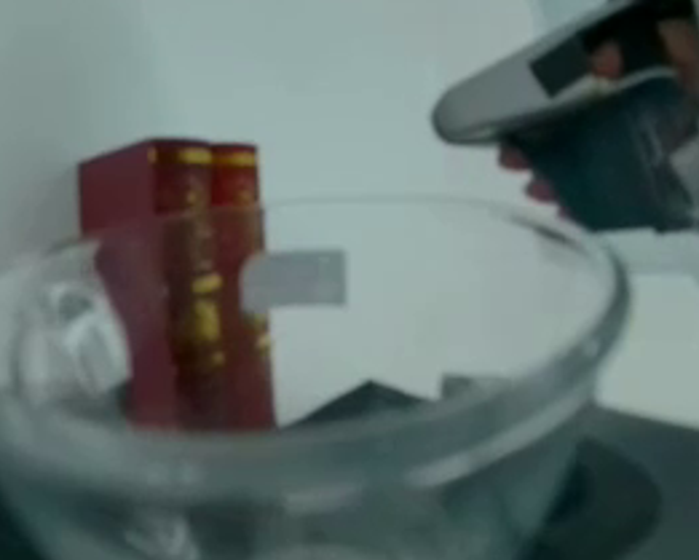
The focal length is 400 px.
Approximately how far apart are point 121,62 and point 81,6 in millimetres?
73

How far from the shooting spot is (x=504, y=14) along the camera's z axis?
0.914 meters

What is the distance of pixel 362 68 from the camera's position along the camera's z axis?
67.3 centimetres

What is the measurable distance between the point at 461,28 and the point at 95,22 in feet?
3.274

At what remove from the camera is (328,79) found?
0.599m

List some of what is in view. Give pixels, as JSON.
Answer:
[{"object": "cup", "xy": [279, 408]}]

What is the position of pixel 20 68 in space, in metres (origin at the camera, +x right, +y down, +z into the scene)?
(-0.296, -0.180, 0.255)

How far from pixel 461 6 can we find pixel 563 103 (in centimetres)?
108.9

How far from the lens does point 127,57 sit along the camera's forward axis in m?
0.337

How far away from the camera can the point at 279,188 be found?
54.5 cm

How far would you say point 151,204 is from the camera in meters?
0.247

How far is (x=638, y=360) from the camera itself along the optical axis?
1.854 ft

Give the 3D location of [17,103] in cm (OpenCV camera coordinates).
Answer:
(-29.6, -14.7, 26.2)

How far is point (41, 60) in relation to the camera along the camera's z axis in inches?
10.57

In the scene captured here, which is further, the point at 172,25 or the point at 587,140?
the point at 172,25

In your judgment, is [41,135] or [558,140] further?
[41,135]

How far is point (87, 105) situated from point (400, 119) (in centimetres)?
62.3

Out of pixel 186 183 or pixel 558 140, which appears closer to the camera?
pixel 558 140
